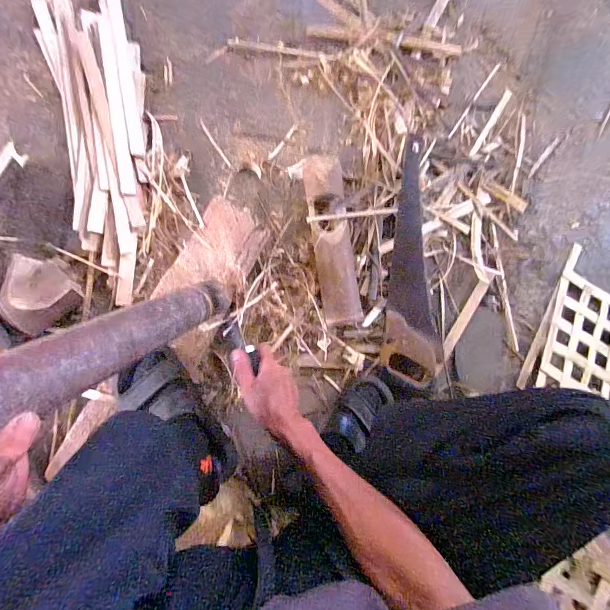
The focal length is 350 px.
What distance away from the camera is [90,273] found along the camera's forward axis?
603 millimetres

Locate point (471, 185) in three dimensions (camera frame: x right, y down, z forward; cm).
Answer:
(34.7, -25.0, 73.0)

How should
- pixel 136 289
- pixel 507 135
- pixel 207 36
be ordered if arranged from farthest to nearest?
pixel 507 135, pixel 207 36, pixel 136 289

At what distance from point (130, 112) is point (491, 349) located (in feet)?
2.696

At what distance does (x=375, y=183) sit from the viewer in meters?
0.687

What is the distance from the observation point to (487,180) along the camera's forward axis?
0.742 metres

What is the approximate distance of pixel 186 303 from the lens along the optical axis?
46.1 centimetres

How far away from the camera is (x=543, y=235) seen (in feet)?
2.461

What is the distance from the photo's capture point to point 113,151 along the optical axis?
1.969 ft

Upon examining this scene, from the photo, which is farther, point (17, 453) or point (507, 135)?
point (507, 135)

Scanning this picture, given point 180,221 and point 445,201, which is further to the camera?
point 445,201

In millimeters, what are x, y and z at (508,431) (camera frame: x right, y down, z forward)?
(273, 169, 466)

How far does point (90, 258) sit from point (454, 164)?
72.1cm

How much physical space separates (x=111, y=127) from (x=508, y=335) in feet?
2.759

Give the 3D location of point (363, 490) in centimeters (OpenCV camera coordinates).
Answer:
(6.7, 21.0, 39.6)

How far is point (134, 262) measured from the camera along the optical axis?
0.608 meters

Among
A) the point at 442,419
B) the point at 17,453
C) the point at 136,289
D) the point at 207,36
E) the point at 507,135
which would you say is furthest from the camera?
the point at 507,135

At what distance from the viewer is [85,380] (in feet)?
1.007

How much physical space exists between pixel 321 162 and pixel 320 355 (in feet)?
1.144

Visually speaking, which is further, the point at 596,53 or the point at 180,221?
the point at 596,53

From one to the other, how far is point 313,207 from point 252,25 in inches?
15.49

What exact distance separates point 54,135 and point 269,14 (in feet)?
1.554

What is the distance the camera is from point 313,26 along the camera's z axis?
2.298ft
